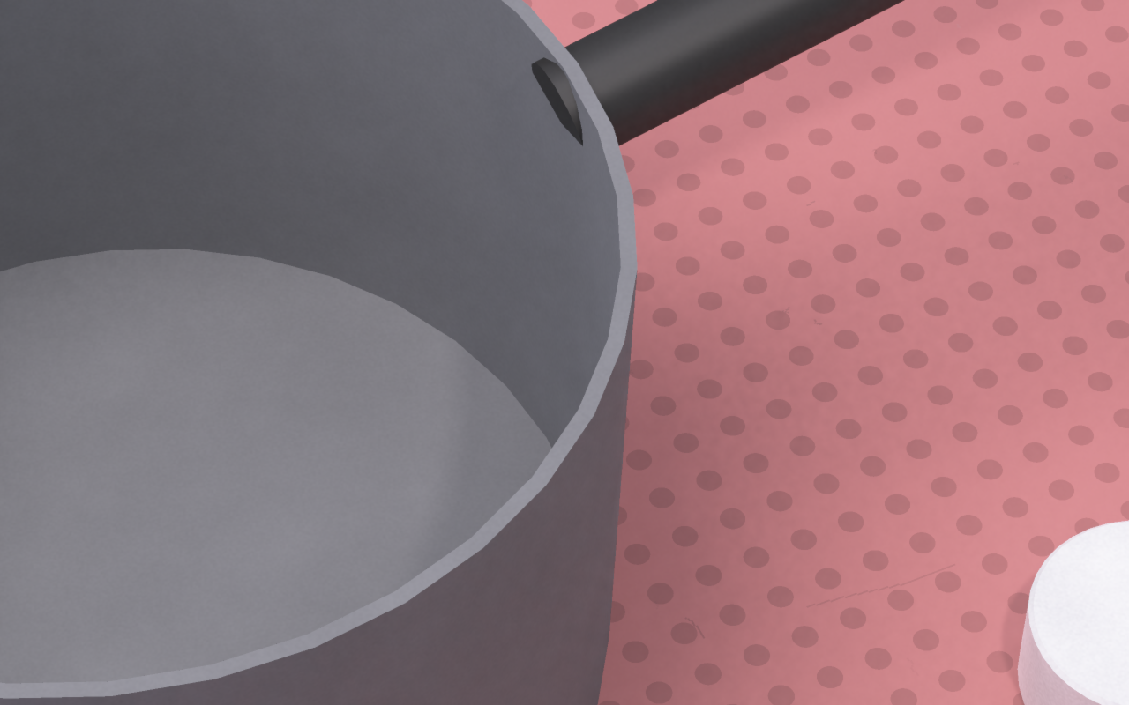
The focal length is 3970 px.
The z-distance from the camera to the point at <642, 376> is 0.847 meters.
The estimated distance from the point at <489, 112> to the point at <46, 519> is 0.127 meters.
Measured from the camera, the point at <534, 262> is 0.798 meters away.
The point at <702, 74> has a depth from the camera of 0.750 meters.
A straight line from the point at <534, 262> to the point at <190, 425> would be 0.087 meters long.
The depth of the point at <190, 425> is 0.832 meters.
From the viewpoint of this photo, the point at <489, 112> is 0.784 meters away.
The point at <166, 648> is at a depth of 0.796 meters.
